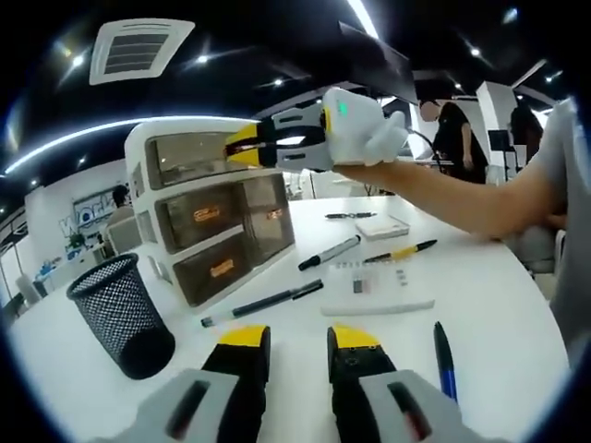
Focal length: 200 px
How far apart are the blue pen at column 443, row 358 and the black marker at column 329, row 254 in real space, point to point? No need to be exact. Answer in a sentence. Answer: The segment joining the blue pen at column 443, row 358 and the black marker at column 329, row 254 has a length of 22 cm.
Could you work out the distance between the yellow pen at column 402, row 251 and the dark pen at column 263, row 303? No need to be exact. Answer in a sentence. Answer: Measured in 3D, the distance from the yellow pen at column 402, row 251 to the dark pen at column 263, row 303 is 20 cm.
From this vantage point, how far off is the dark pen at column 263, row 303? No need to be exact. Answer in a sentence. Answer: Measured from the camera, the dark pen at column 263, row 303 is 20 cm away.
